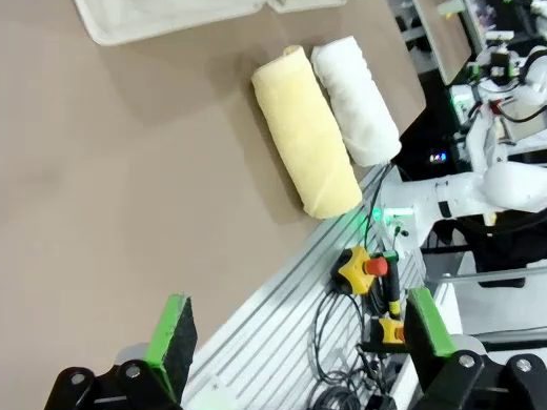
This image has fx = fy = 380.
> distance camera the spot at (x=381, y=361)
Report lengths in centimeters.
86.4 cm
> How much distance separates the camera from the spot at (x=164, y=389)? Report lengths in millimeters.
89 mm
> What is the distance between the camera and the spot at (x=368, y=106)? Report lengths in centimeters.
56.4 cm
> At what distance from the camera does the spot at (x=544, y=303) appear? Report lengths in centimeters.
228.9 cm
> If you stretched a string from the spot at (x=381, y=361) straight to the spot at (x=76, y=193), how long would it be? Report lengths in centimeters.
81.5 cm
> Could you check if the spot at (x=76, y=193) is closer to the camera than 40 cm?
yes
